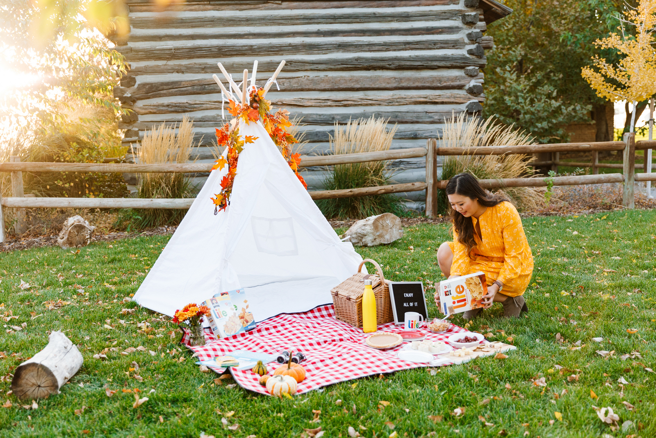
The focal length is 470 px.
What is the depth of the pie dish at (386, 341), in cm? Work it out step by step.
Edges: (365, 340), (402, 340)
True size ~ 23.3 cm
Size in pixels = 402 - 365 = 37 px
Depth = focal length * true size / size in pixels = 470 * 23.3 / 37 = 296.0 cm
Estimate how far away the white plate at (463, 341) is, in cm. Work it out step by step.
Edges: (448, 342), (484, 337)
True size ~ 21.8 cm
Size in pixels = sqrt((484 - 448)**2 + (342 - 337)**2) = 36 px
Depth = focal length * true size / size in pixels = 470 * 21.8 / 36 = 284.6 cm
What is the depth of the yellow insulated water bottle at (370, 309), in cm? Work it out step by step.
Edges: (368, 279), (370, 332)
True size ~ 35.9 cm
Size in pixels = sqrt((370 - 368)**2 + (332 - 279)**2) = 53 px
Depth = focal length * true size / size in pixels = 470 * 35.9 / 53 = 318.4 cm
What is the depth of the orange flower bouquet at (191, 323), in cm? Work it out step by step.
Edges: (191, 303), (191, 346)
True size ~ 27.1 cm
Size in pixels = 346 - 303 = 43 px
Depth = focal length * true size / size in pixels = 470 * 27.1 / 43 = 296.2 cm
